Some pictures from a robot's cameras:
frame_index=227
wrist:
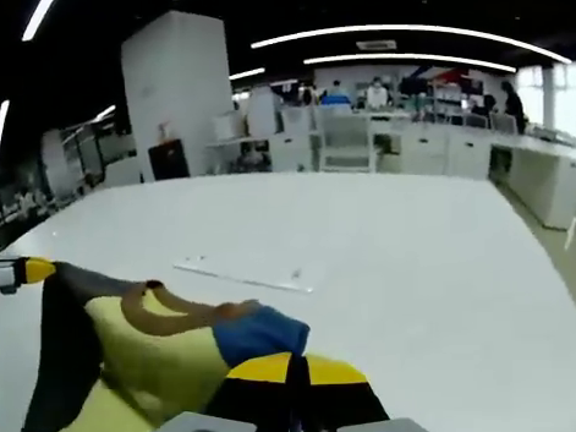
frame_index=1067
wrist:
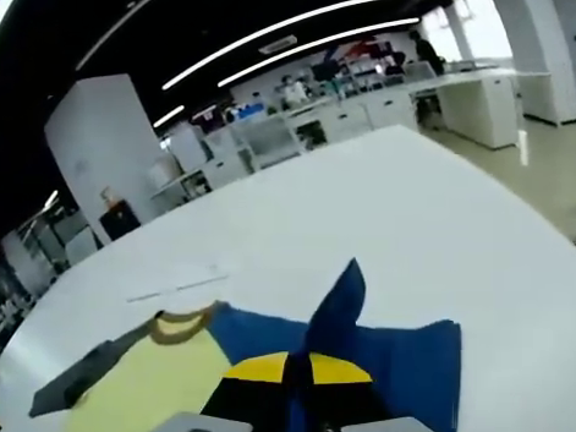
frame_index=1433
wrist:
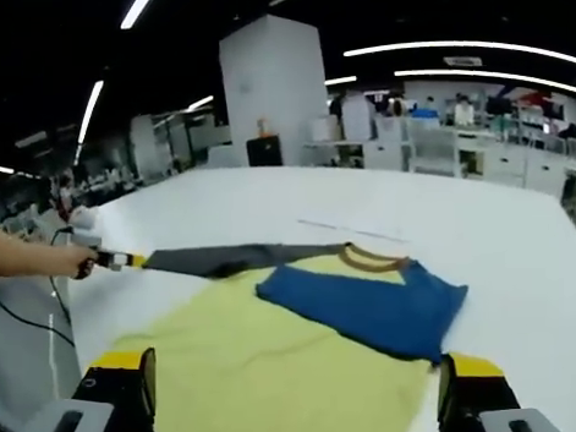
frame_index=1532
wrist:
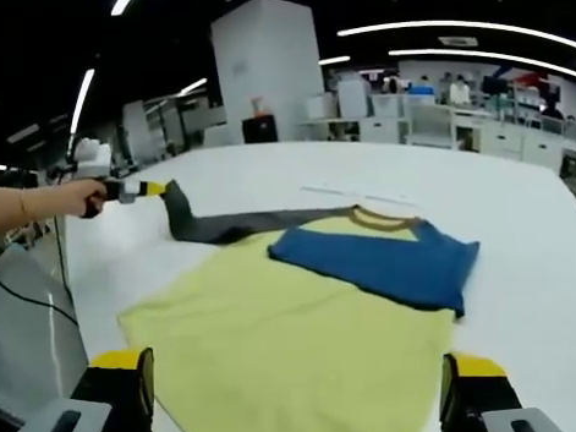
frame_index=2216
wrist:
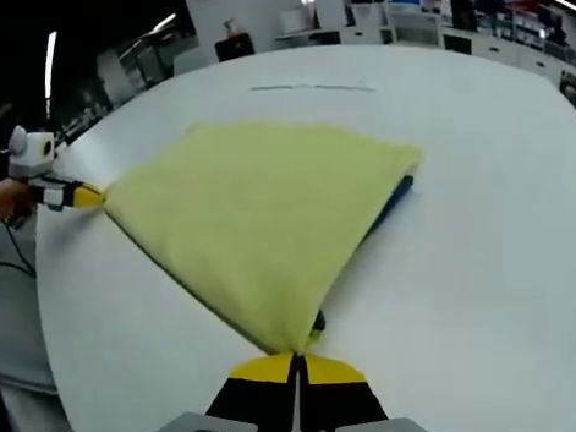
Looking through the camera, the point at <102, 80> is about 3.681 m away.
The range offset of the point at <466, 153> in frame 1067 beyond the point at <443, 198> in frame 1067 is 1.701 m.
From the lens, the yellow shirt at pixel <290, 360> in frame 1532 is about 0.215 m away.
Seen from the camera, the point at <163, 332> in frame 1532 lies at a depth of 0.266 m.
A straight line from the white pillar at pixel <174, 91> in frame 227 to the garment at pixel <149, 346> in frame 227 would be 3.008 m long.
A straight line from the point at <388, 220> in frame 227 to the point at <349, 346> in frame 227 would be 0.325 m long.
